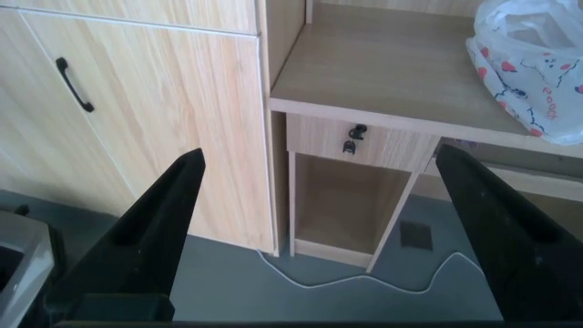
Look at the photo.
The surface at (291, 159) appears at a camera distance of 70 centimetres.
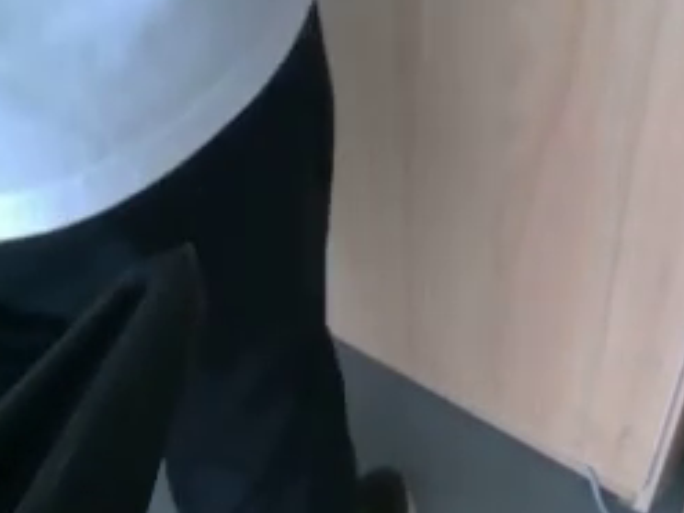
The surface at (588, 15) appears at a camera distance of 68 centimetres.
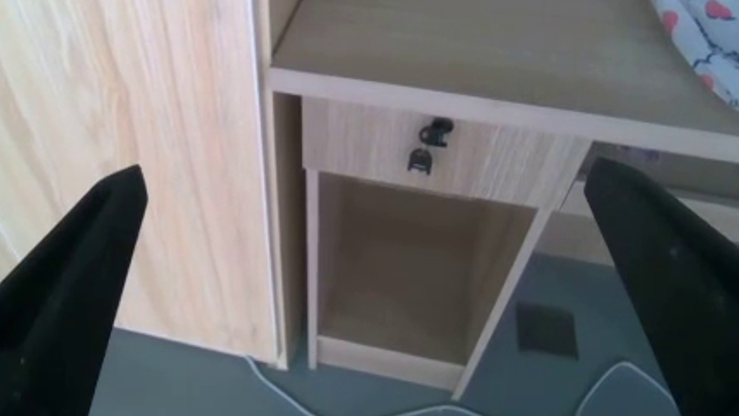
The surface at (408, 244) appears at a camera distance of 112 centimetres.
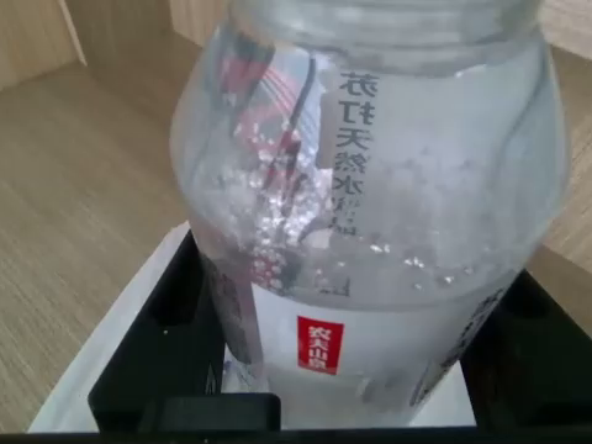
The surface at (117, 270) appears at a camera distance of 35 centimetres.
